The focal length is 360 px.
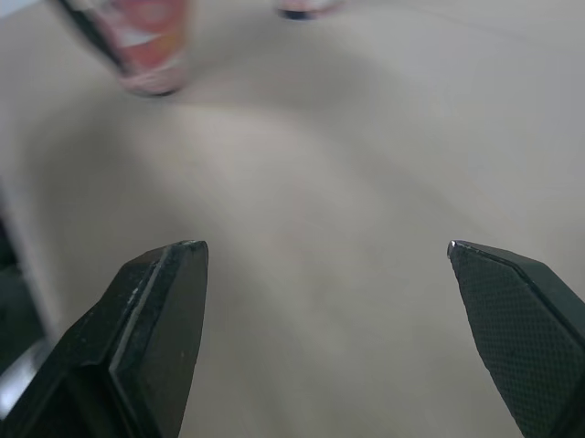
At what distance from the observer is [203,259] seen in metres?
0.097

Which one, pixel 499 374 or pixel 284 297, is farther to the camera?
pixel 284 297

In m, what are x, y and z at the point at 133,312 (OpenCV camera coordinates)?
(-0.027, 0.016, 0.061)

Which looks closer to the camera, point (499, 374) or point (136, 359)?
point (136, 359)

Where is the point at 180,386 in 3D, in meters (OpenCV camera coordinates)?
(-0.022, 0.034, 0.072)

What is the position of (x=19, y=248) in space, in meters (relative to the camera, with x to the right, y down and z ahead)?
(-0.196, 0.022, 0.256)

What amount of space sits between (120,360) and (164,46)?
285mm

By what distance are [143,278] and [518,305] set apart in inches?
2.89

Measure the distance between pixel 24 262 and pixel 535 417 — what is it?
0.962 feet

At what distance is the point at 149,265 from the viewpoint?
7.2 centimetres

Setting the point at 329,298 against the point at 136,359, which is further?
the point at 329,298

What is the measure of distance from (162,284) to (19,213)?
0.927ft

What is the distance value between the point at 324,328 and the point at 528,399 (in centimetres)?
9.6

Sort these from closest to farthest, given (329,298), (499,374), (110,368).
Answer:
(110,368), (499,374), (329,298)

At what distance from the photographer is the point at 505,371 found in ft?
0.247

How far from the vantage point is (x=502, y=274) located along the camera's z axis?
0.076 metres

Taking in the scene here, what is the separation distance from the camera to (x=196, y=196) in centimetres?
23.8

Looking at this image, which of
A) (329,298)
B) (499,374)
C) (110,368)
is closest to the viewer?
(110,368)

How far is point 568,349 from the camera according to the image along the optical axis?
5.9 centimetres

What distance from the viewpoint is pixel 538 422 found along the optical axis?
0.065 m

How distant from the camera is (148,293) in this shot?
0.065 m

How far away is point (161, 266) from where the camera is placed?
0.236 ft
